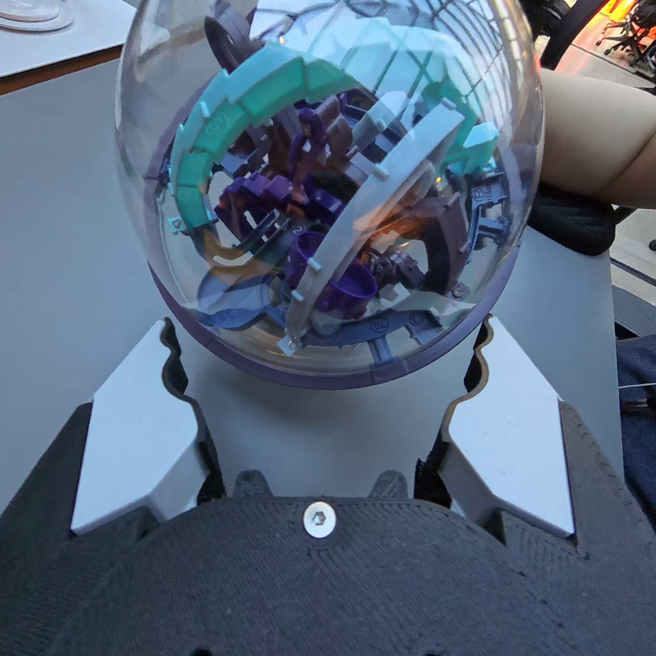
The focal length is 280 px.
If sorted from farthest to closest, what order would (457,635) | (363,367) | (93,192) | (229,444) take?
(93,192) > (229,444) > (363,367) > (457,635)

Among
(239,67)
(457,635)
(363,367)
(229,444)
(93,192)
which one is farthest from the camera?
(93,192)

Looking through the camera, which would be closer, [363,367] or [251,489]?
[251,489]

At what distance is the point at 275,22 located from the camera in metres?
0.07

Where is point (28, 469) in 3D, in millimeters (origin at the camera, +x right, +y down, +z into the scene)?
(-144, 68, 132)

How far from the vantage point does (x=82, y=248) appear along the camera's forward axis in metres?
0.19

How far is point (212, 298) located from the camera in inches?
3.60

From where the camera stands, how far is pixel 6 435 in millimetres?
136

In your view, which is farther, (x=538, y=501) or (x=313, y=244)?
(x=313, y=244)

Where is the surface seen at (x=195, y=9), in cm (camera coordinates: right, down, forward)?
(-3.3, -8.0, 6.9)

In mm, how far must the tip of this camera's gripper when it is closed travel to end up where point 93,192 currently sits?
210

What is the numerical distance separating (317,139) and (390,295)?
47mm

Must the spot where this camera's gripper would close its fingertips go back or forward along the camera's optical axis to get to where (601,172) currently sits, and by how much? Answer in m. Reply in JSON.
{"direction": "forward", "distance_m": 0.144}

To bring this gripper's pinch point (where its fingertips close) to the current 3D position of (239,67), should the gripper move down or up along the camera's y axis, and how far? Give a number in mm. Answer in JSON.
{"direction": "up", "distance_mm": 49}

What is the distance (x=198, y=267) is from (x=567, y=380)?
28.4 cm

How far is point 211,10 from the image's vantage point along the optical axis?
2.68 inches

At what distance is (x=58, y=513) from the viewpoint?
0.180ft

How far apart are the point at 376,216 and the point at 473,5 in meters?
0.06

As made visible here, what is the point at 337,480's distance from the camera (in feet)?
0.52

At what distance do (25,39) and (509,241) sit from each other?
473mm

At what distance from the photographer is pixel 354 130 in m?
0.07

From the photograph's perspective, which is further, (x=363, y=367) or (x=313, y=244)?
(x=363, y=367)

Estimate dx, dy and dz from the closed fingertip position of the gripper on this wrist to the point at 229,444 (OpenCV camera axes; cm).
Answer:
(-5.5, 8.0, 0.3)

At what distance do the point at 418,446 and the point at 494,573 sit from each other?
0.14m

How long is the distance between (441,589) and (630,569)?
0.03m

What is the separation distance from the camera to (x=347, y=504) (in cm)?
5.2

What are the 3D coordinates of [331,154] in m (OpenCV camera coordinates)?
(0.001, -0.044, 0.070)
